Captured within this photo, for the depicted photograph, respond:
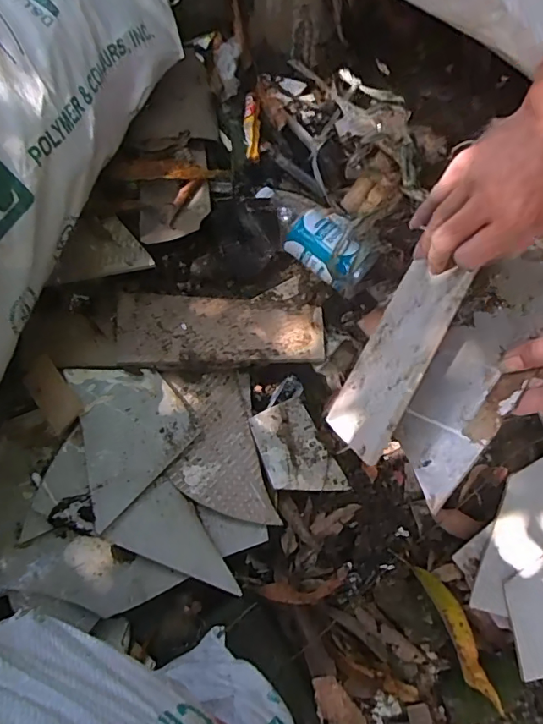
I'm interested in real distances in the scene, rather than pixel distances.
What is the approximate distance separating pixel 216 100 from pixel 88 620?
0.76 m

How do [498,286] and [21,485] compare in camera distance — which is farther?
[21,485]

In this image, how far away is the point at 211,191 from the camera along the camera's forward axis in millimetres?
759

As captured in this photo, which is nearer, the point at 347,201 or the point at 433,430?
the point at 433,430

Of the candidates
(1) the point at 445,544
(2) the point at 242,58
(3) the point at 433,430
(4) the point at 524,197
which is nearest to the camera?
(4) the point at 524,197

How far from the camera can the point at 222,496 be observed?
0.64 m

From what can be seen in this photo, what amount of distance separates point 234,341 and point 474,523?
1.343 feet

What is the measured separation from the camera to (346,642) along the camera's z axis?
2.155ft

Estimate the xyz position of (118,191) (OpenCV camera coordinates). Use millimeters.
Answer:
(-221, -246, 713)

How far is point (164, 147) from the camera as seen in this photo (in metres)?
0.74

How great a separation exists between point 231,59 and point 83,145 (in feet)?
1.01

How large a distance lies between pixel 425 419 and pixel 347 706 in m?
0.41

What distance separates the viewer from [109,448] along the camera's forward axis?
0.61 m

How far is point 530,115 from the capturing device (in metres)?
0.38

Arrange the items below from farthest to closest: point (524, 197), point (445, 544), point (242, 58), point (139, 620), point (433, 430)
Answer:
point (242, 58) → point (445, 544) → point (139, 620) → point (433, 430) → point (524, 197)

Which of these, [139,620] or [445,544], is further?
[445,544]

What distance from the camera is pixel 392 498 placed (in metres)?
0.70

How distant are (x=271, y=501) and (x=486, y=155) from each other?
0.48m

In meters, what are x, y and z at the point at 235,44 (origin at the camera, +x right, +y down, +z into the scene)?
(-0.056, -0.497, 0.772)

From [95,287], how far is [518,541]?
2.218ft

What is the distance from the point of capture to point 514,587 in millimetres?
616

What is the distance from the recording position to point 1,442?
60.9 cm

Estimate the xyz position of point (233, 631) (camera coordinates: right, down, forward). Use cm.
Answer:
(-4.5, 32.0, 58.7)
